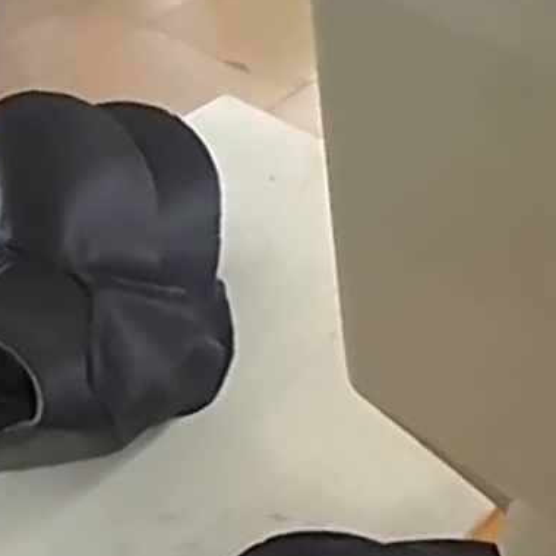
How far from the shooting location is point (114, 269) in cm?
53.5

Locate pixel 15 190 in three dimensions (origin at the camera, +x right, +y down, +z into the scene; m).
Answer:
(-0.138, -0.046, 0.557)

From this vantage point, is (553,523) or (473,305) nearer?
(473,305)

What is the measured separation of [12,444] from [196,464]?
0.118m

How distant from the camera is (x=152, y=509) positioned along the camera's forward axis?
546 mm

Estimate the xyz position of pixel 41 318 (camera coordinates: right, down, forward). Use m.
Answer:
(-0.115, 0.020, 0.513)

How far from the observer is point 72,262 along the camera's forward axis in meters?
0.549

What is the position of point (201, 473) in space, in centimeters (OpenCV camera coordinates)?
(-4.1, 10.5, 56.1)

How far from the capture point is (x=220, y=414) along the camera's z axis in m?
0.595

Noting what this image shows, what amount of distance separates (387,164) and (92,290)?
0.399 m

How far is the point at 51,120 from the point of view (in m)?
0.583

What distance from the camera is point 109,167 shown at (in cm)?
59.3

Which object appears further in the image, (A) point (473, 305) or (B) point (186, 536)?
(B) point (186, 536)

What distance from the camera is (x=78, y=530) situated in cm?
54.1

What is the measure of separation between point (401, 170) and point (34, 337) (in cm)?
38.8

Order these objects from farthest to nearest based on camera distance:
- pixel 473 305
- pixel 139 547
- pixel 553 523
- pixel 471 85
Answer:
pixel 139 547
pixel 553 523
pixel 473 305
pixel 471 85

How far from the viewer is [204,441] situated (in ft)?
1.896

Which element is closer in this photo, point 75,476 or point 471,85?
point 471,85

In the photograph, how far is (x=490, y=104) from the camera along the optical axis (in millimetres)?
124

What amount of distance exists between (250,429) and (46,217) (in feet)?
0.521

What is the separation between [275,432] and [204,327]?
0.231 ft

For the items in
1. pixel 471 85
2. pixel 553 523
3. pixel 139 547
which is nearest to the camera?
pixel 471 85

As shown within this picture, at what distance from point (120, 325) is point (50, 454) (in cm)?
7.3
